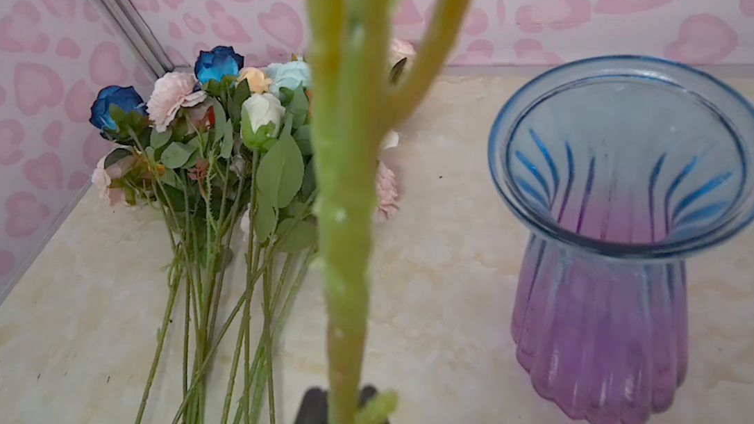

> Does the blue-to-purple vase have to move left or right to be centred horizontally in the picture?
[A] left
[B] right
[A]
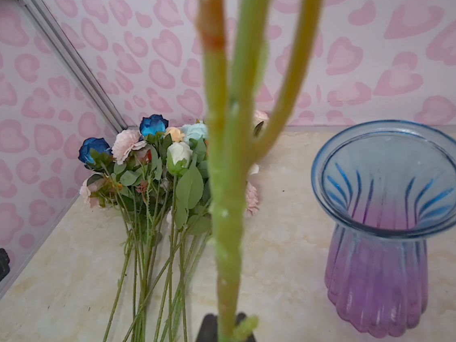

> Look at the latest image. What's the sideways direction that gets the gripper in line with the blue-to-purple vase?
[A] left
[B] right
[B]
